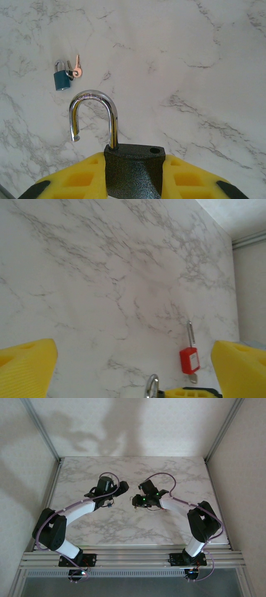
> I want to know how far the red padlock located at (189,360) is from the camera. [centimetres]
About 32.8 cm
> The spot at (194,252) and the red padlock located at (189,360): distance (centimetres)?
About 28.0 cm
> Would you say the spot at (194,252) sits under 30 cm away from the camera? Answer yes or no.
No
